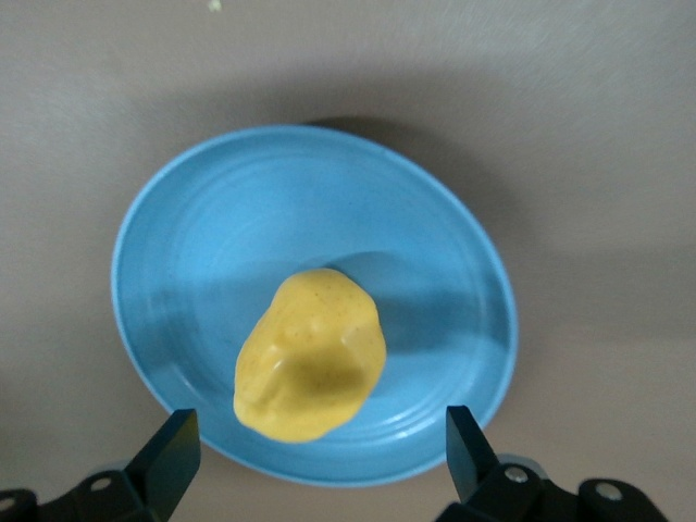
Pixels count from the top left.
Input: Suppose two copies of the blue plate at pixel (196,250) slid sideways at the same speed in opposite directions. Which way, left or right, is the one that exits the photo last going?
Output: right
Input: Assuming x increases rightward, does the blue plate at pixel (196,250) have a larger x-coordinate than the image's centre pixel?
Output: no
